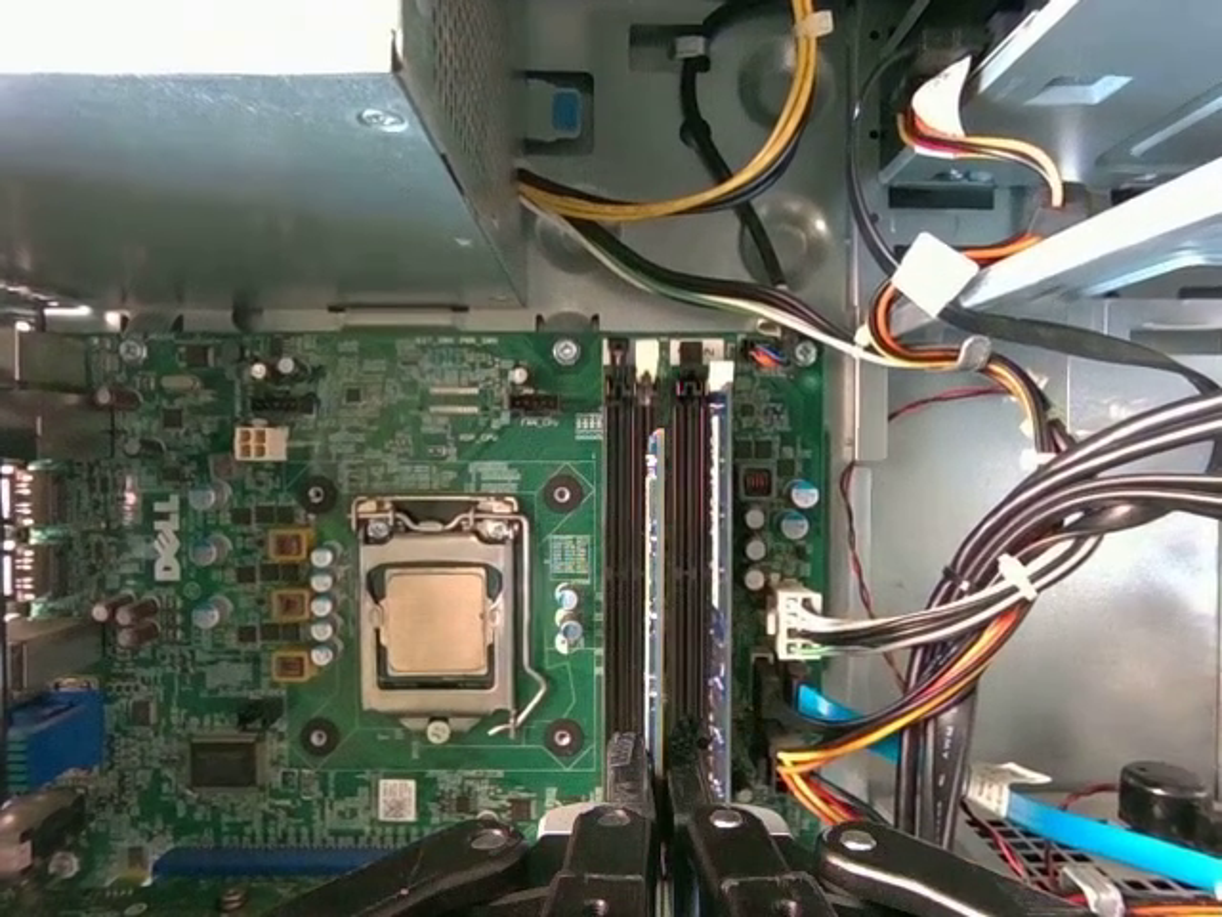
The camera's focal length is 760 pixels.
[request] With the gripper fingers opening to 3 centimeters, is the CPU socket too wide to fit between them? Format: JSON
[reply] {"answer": true}
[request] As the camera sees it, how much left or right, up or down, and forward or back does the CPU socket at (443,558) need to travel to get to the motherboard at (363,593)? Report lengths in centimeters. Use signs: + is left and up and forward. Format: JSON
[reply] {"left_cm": 2.4, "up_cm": -1.0, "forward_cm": -0.1}
